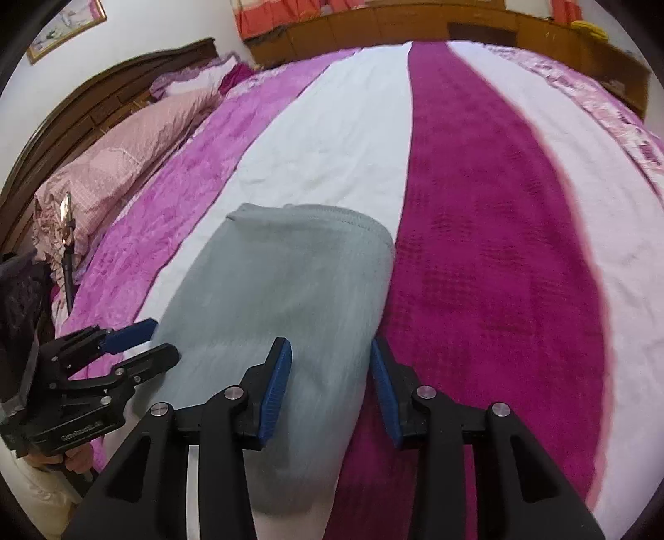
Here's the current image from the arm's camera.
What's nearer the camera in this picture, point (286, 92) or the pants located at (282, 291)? That would be the pants located at (282, 291).
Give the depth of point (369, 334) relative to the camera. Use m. Looks like 0.131 m.
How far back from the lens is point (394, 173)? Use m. It's roughly 0.246 m from the lens.
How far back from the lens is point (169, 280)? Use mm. It's about 265 mm away.
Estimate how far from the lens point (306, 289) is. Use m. Roughly 0.150 m.
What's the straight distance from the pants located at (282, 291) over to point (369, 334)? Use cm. It's about 6.1 cm.
